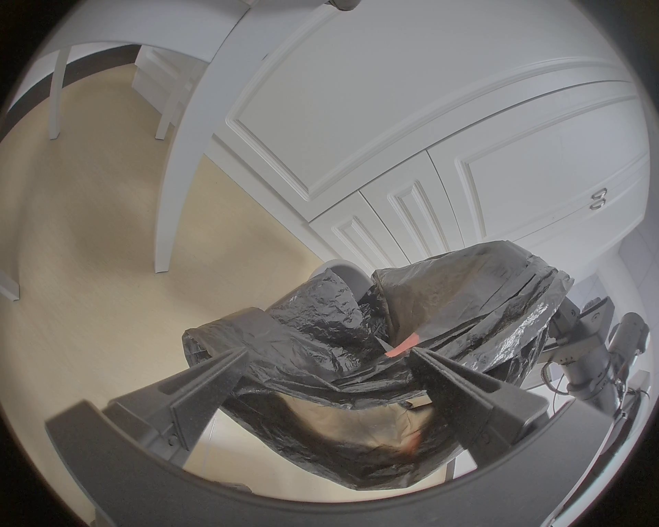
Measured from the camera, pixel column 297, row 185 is 44 cm away.
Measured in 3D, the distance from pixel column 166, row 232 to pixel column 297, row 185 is 34 cm.
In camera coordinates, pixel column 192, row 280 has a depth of 30 cm.
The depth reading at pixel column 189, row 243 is 32 cm.
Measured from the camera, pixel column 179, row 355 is 23 cm away.
